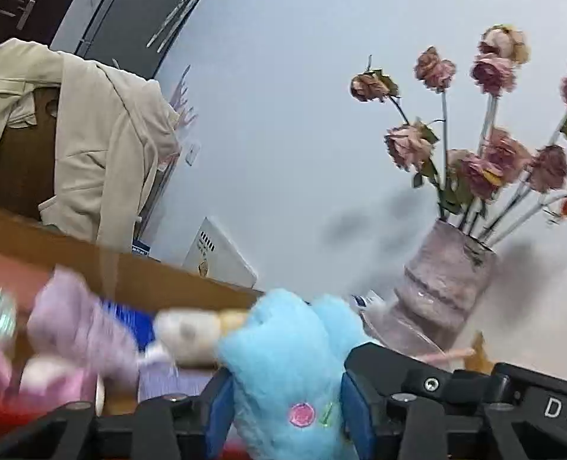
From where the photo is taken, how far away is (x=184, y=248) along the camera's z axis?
162.7cm

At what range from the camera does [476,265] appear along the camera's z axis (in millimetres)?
634

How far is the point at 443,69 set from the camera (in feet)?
2.09

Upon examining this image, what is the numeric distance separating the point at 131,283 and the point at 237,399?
1.012 feet

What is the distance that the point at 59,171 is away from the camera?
0.90m

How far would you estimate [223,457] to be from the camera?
9.11 inches

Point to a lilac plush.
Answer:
[80, 318]

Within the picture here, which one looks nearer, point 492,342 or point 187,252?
point 492,342

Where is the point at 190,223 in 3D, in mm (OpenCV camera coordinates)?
(-349, -26, 1653)

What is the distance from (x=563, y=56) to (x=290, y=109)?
0.85 m

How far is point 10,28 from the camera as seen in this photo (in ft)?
11.00

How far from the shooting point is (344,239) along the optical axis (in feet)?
3.33

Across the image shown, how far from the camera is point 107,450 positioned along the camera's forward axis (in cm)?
8.7

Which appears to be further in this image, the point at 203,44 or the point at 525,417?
the point at 203,44

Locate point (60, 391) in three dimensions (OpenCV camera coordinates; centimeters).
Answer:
(-12.0, 8.4, 20.5)

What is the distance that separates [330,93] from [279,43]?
0.48 meters

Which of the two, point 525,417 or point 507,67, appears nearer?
point 525,417

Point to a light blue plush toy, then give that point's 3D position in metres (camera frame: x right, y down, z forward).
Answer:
[294,378], at (0.004, 0.048, 0.138)

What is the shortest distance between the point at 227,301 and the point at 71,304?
0.675 feet

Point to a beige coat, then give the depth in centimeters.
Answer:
(80,141), 91.3 centimeters
